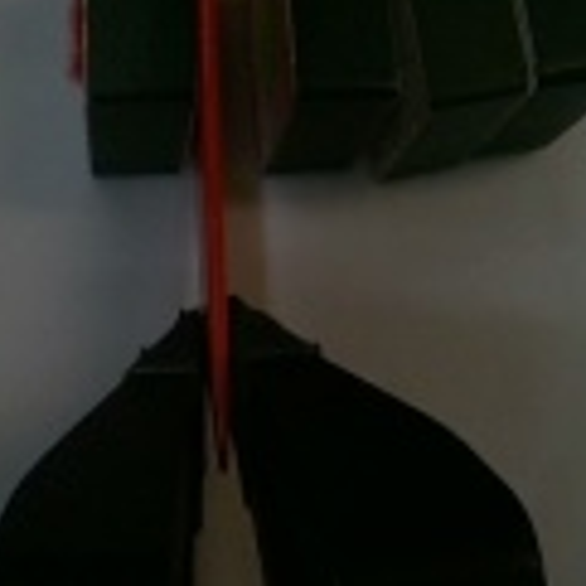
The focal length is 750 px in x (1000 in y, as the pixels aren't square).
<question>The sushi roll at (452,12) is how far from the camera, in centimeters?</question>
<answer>14.1</answer>
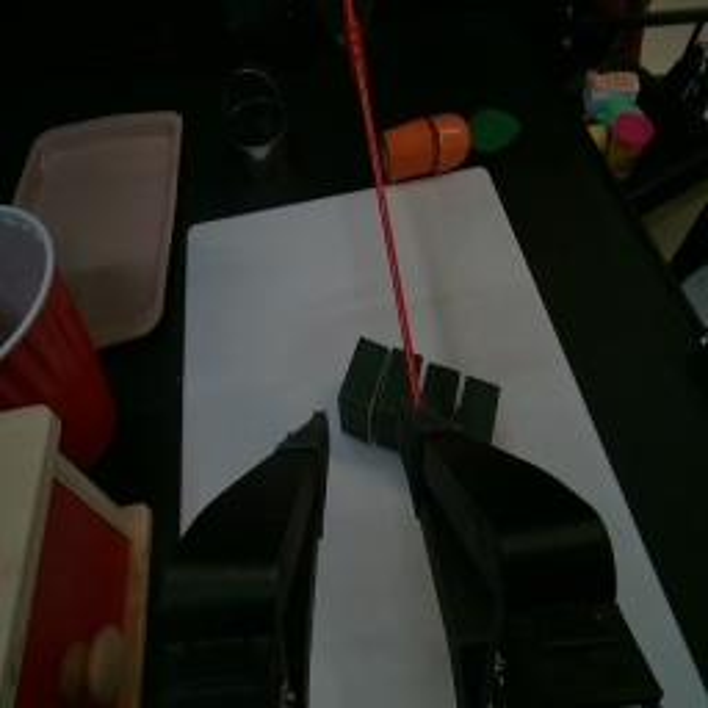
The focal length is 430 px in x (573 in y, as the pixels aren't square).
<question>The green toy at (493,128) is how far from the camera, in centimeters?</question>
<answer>39.9</answer>
